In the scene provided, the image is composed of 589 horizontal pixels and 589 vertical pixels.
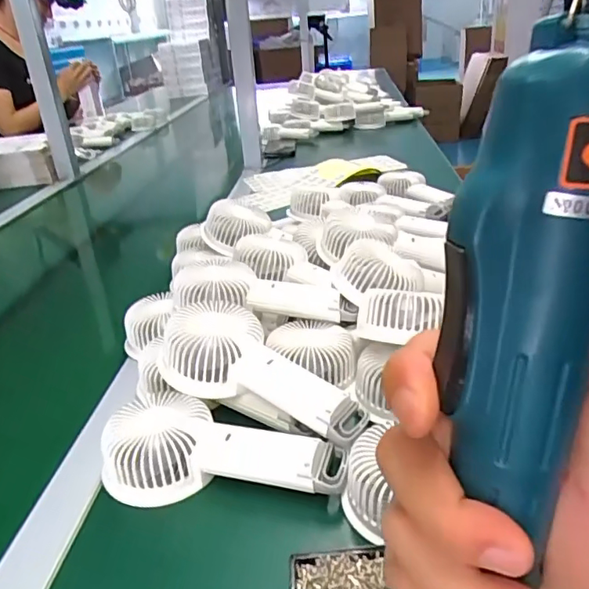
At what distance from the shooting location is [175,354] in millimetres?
421

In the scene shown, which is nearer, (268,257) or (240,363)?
(240,363)

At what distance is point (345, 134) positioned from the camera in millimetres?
1364

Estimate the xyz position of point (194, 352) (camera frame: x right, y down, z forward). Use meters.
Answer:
(-0.077, 0.045, 0.417)

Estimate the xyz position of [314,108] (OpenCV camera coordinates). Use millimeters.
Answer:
(51, -474, 1372)

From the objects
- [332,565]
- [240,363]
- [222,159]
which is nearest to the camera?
[332,565]

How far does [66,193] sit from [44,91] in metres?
0.205

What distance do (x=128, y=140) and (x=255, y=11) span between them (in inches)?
39.44

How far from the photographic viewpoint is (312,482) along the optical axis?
357 millimetres

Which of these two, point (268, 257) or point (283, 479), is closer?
point (283, 479)

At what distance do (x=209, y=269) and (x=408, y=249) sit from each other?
0.688 ft

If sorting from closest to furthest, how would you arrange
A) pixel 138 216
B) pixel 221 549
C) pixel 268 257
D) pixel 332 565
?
pixel 332 565, pixel 221 549, pixel 268 257, pixel 138 216

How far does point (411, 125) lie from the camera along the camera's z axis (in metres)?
1.429

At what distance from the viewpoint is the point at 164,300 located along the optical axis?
1.815 feet

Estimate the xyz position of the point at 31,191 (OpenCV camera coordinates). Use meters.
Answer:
(-0.563, -0.221, 1.153)

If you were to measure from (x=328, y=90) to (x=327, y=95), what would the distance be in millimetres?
29

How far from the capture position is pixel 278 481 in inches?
14.38

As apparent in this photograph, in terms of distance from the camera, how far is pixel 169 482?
0.376 meters

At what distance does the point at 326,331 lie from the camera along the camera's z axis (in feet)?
1.589

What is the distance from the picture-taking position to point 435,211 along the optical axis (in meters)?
0.786

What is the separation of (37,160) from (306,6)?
1.527m

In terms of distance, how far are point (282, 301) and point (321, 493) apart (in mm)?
190

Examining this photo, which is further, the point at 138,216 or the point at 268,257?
the point at 138,216
